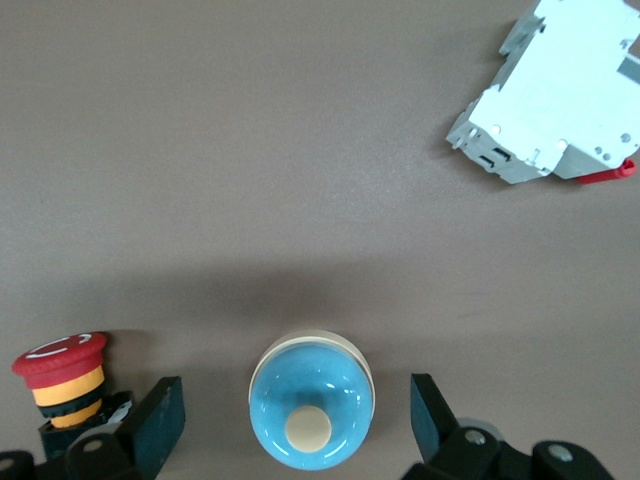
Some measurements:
Q1. The round blue bell — depth?
A1. 6.6 inches

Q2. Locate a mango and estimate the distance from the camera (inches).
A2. No mango in view, so I can't say.

